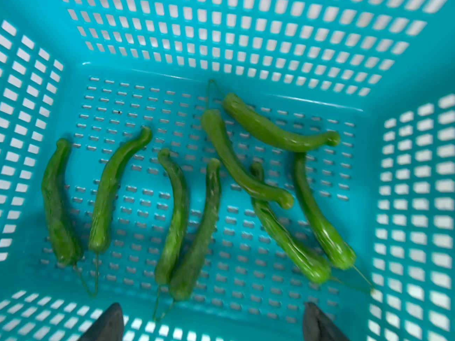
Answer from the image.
> How far would the fingers have to move in a straight line to touch the turquoise basket located at (243, 28)?
[A] 17.3 cm
[B] 11.8 cm
[A] 17.3 cm
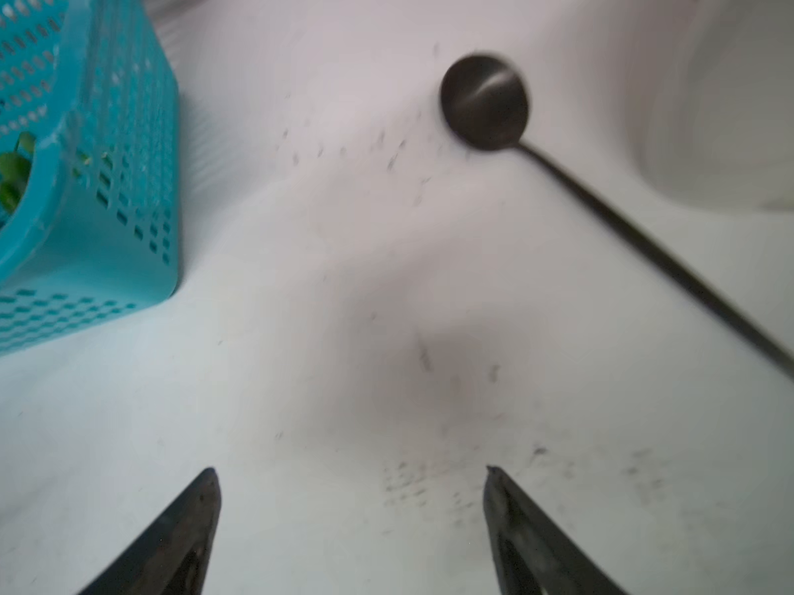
> How far would the fingers have to move in a straight line to touch the black long-handled spoon located at (485, 102)?
[A] 91.8 cm
[B] 32.8 cm
[C] 19.7 cm
[D] 54.9 cm
[C] 19.7 cm
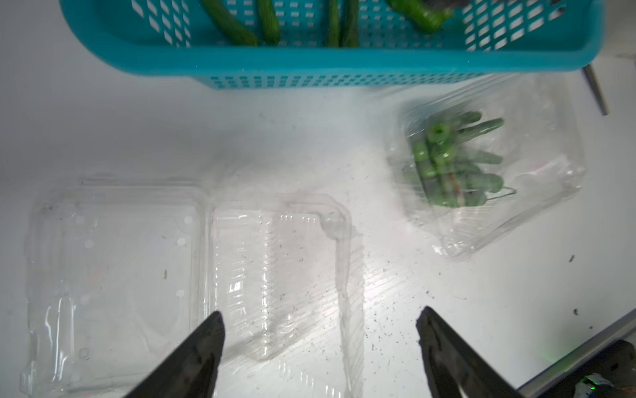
> How far would the fingers have to move in a straight line to touch the empty container located at (275, 275)?
[A] 23.0 cm
[B] 13.4 cm
[C] 7.8 cm
[D] 4.6 cm
[B] 13.4 cm
